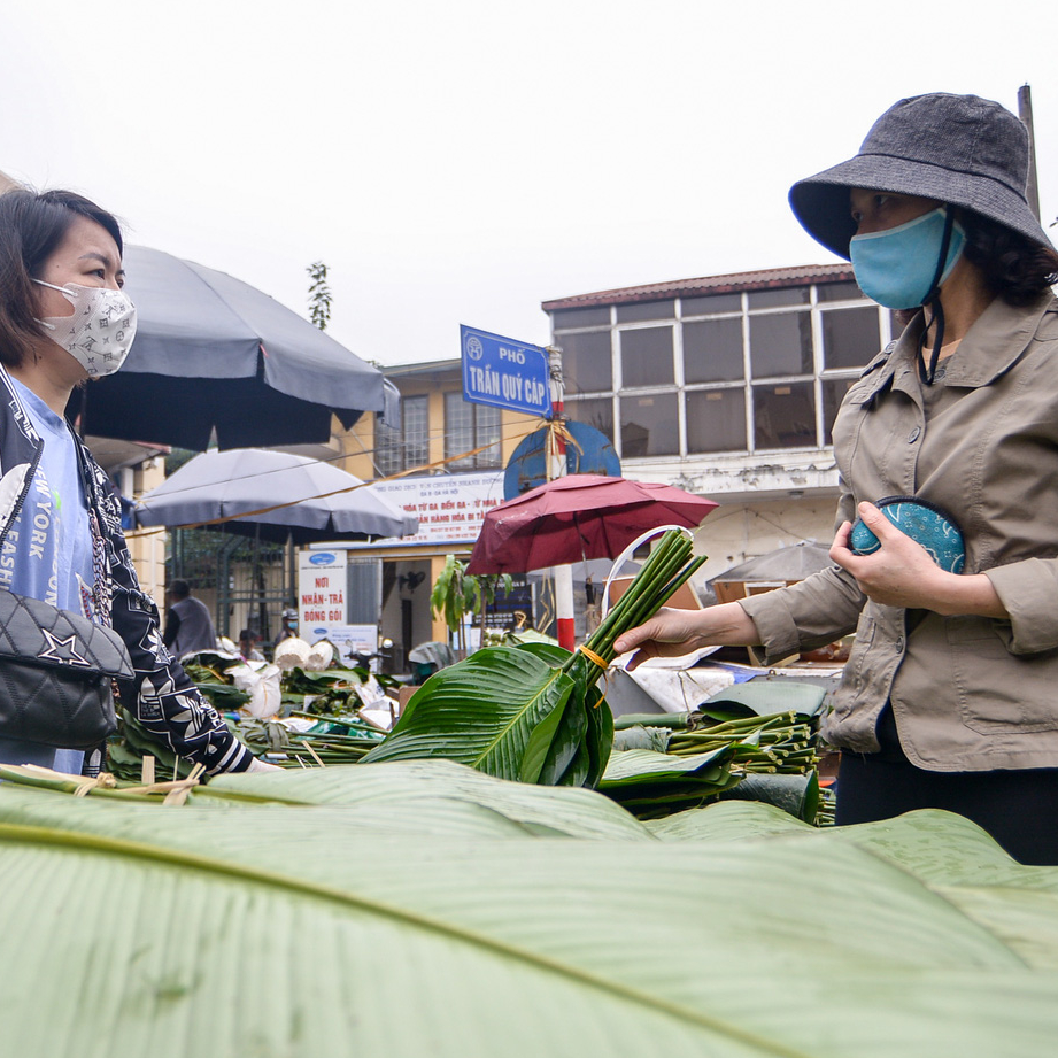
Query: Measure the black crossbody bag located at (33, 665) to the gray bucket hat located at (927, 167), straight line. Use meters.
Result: 1.26
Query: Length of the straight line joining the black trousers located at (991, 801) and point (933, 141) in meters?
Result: 0.81
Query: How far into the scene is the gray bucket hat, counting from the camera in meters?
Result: 1.58
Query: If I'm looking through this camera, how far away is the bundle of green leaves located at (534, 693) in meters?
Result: 1.56
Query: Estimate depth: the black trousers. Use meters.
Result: 1.53
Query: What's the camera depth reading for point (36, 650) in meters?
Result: 1.54
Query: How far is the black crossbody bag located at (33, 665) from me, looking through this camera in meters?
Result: 1.55
